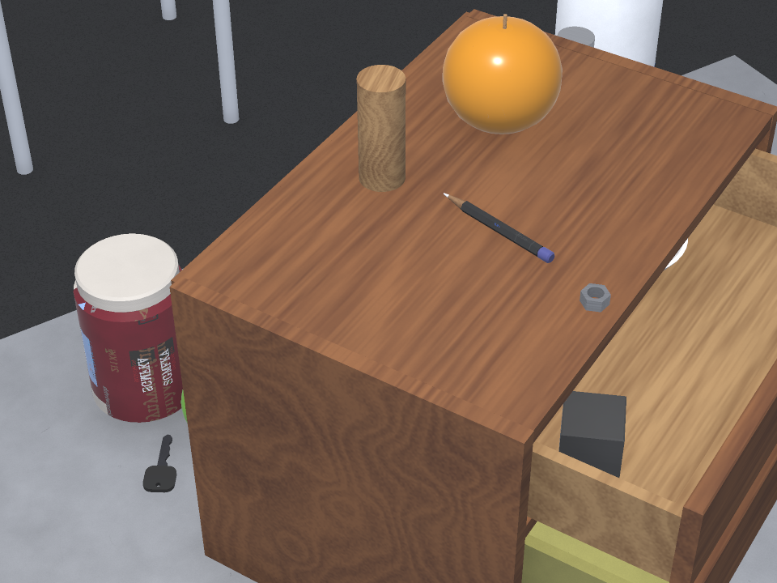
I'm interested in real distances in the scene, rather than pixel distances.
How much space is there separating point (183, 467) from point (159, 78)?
1831 millimetres

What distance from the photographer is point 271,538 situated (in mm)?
1086

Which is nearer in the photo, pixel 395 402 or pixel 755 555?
pixel 395 402

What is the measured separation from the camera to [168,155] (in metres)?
2.766

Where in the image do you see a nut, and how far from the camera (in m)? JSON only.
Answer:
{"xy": [597, 293], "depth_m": 0.965}

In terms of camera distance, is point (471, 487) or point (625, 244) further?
point (625, 244)

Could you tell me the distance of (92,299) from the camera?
1.170 m

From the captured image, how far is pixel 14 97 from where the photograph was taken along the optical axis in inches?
103.24

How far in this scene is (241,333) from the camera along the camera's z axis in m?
0.963

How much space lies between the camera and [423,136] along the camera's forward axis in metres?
1.093

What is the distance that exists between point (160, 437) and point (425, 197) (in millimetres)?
336

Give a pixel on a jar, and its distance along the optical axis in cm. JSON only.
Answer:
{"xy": [129, 326], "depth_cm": 117.5}

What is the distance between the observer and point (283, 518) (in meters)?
1.062

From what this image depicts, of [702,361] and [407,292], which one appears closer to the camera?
[407,292]

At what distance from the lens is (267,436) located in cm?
101.4

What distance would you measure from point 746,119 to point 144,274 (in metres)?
0.457

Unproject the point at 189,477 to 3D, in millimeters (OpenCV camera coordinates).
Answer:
(-154, 144, 1209)

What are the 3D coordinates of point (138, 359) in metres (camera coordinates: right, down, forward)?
(-0.191, 0.052, 1.199)

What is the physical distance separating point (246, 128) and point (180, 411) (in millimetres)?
1614
